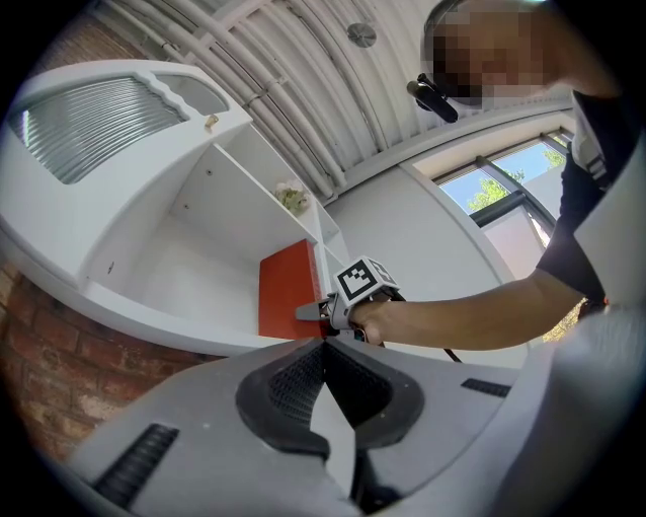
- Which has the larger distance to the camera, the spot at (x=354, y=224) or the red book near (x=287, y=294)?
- The spot at (x=354, y=224)
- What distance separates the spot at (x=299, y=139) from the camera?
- 110.8 centimeters
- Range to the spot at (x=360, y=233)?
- 138.5 centimeters
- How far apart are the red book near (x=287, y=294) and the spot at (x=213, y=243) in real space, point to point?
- 29.0 centimeters
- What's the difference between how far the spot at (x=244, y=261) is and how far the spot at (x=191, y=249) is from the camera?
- 15.6 centimeters
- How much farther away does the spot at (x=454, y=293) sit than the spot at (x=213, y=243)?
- 34.7 centimeters
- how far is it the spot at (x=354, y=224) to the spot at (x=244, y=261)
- 118.9 centimeters
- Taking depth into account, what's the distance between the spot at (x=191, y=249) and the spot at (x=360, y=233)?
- 127.7 centimeters
